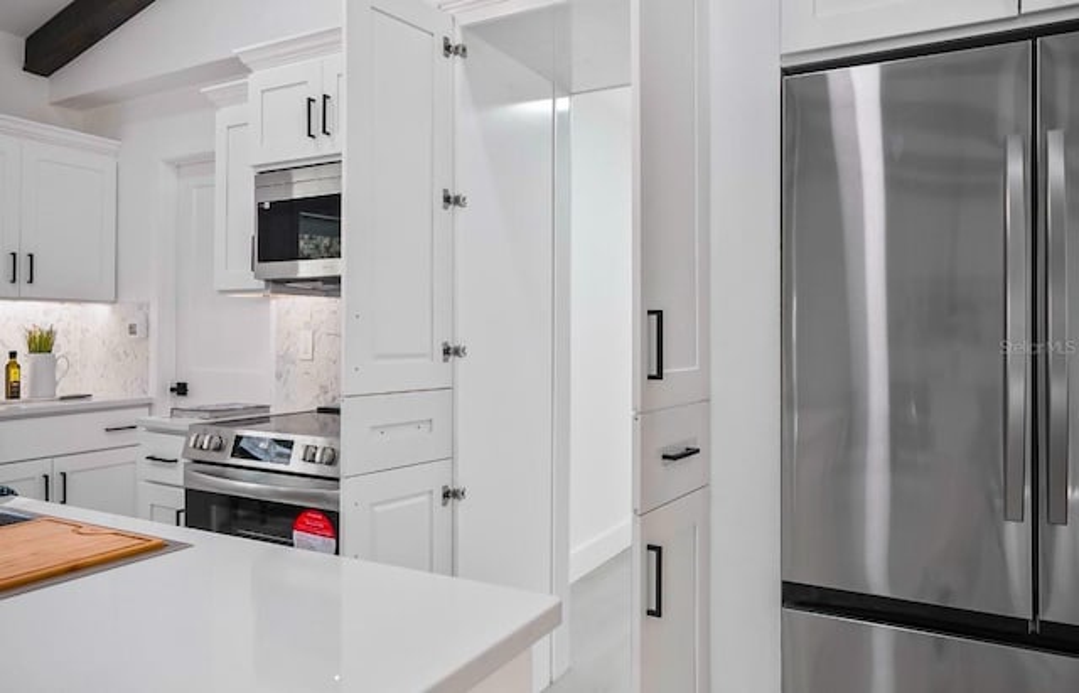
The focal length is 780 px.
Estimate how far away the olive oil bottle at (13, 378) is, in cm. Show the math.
Endpoints: (12, 350), (12, 400)
True size: about 26.7 cm
Size in pixels = 400 - 350 = 50 px
Distance = focal length * true size / size in pixels = 780 * 26.7 / 50 = 416.5 cm
